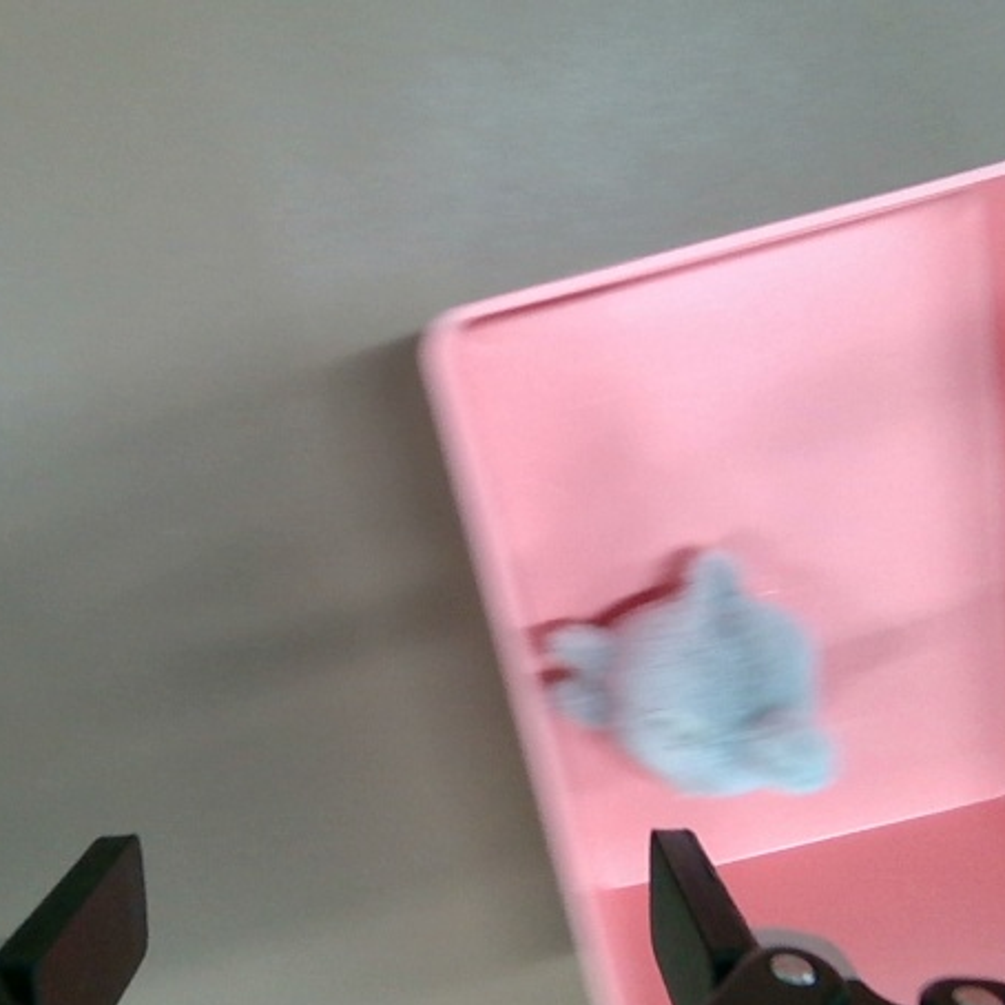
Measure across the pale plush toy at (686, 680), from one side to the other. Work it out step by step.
True span ≈ 8.6 cm
Edge pixels: (648, 606), (743, 791)
Span in the image = √((743 - 648)² + (791 - 606)²) = 208 px
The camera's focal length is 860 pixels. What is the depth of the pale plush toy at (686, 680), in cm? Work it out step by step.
Depth = focal length · true span / span in the image = 860 · 8.6 / 208 = 35.6 cm
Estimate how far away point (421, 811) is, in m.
0.423
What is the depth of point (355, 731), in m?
0.409
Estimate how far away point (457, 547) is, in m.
0.382
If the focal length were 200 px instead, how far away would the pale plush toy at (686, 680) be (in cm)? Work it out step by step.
Depth = focal length · true span / span in the image = 200 · 8.6 / 208 = 8.3 cm
